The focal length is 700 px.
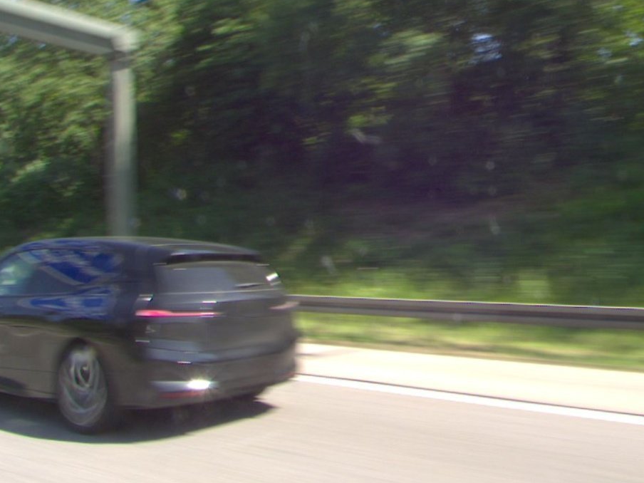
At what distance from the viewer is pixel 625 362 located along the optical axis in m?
9.12

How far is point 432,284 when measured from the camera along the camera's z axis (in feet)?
51.6

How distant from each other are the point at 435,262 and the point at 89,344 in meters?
11.8

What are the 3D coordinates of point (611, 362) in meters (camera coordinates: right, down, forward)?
(4.01, 1.61, 9.19)

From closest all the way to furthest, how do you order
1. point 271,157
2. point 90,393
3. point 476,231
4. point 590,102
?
point 90,393 < point 476,231 < point 590,102 < point 271,157

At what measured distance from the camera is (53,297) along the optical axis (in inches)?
288

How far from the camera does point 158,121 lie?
3275 cm

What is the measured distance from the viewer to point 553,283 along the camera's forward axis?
1341 cm

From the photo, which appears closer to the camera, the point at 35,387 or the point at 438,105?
the point at 35,387

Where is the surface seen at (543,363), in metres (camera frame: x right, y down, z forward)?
(3.18, 1.69, 9.65)

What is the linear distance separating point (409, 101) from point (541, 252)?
655 centimetres

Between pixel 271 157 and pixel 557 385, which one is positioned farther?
pixel 271 157

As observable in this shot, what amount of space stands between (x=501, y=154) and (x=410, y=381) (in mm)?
12134

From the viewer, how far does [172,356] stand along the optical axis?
18.1 ft

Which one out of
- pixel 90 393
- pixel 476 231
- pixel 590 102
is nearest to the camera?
pixel 90 393

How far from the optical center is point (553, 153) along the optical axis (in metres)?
19.7

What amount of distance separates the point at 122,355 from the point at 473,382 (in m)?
4.25

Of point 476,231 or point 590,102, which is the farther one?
point 590,102

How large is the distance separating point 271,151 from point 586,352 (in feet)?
61.6

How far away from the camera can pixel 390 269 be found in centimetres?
1768

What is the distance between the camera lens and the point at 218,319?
5.32 m

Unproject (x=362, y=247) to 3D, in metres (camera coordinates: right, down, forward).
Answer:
(1.17, 0.16, 19.92)

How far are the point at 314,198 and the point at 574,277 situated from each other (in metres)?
11.9
